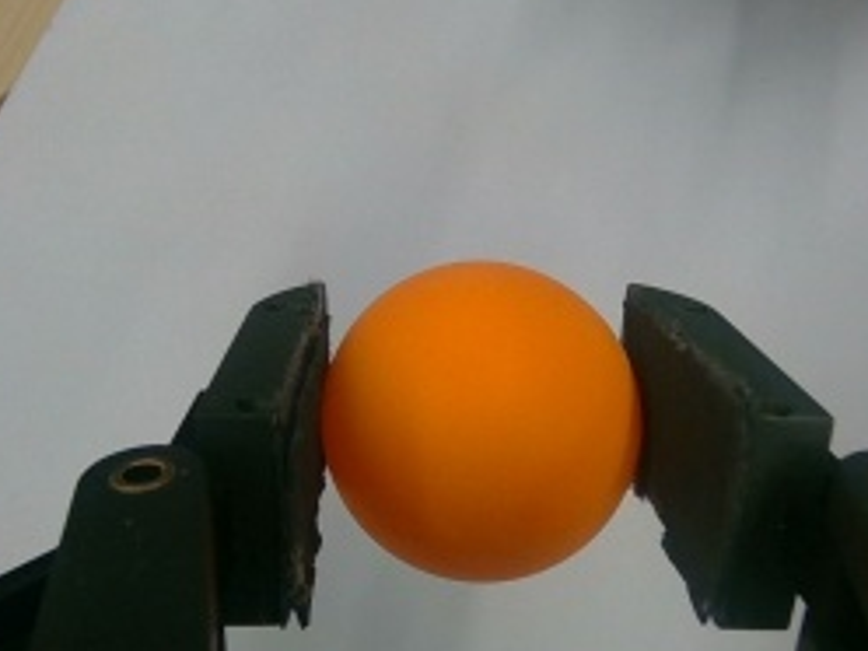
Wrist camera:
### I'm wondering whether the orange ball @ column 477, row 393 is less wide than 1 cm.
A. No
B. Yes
A

